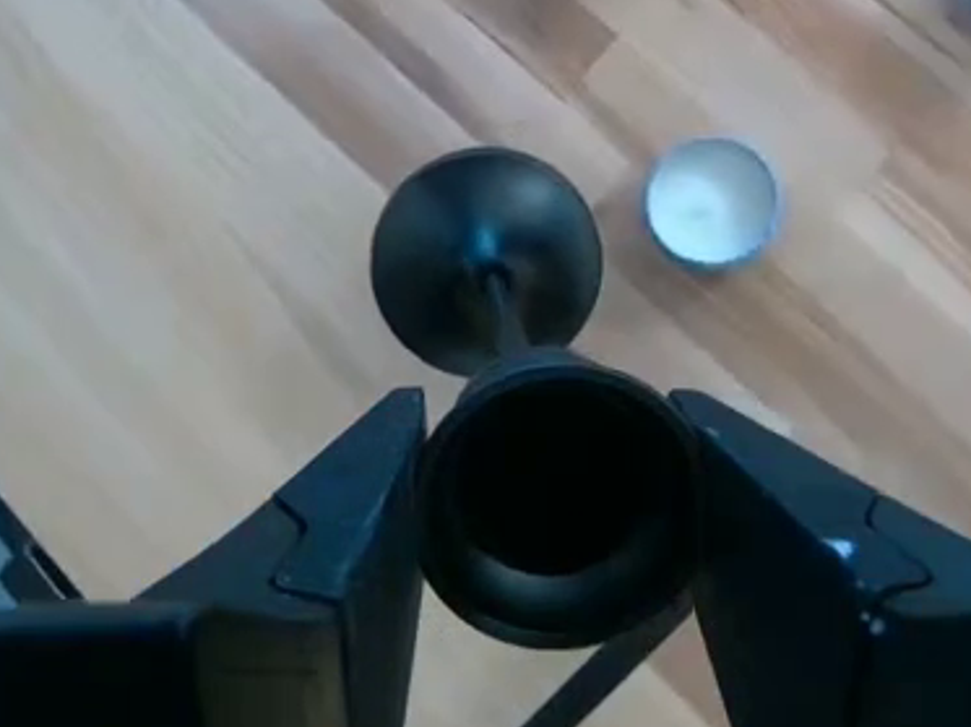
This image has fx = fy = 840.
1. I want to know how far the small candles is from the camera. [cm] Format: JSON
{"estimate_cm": 39.2}
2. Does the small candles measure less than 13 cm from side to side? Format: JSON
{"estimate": true}
